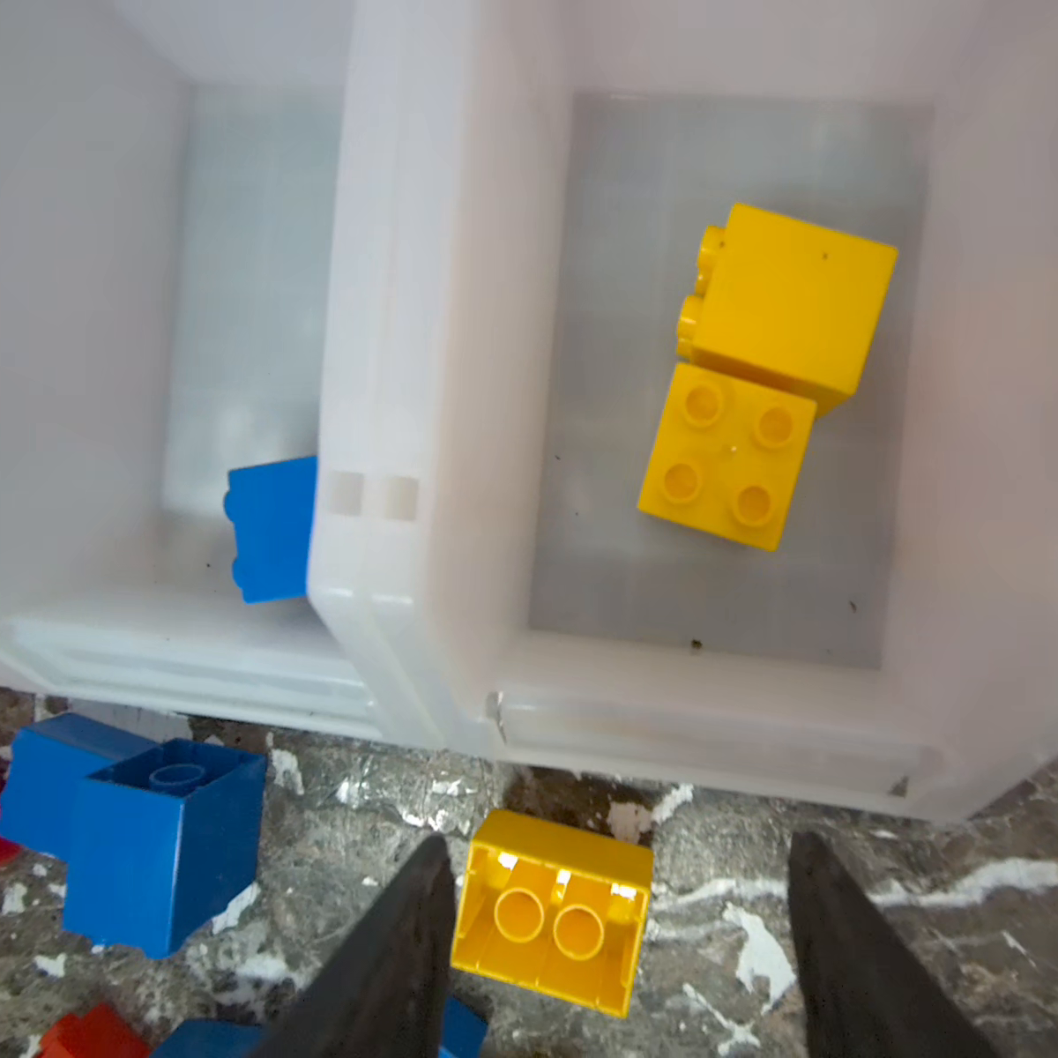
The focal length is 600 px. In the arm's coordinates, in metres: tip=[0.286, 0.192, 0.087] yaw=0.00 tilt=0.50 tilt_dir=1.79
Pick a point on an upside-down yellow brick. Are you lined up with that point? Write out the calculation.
Upside-down yellow brick: at (554, 911)
Going straight down, the gripper lands at: (633, 769)
Error right in the picture ≈ -0.023 m
Error up in the picture ≈ -0.042 m
Picture right, in the arm's axes = (cos(yaw), sin(yaw)) = (cos(0.00), sin(0.00)) = (1.000, 0.000)
Picture up, in the arm's axes = (-sin(yaw), cos(yaw)) = (0.000, 1.000)
Move = error right * picture right + error up * picture up = -0.023 * (1.000, 0.000) + (-0.042) * (0.000, 1.000) = (-0.023, -0.042) m
Target = tip + move = (0.286, 0.192) + (-0.023, -0.042) = (0.263, 0.150) m
Length of the move = sqrt((-0.023)^2 + (-0.042)^2) = 0.048 m
Lined up (within 0.02 m)? 0.048 >= 0.02, so no
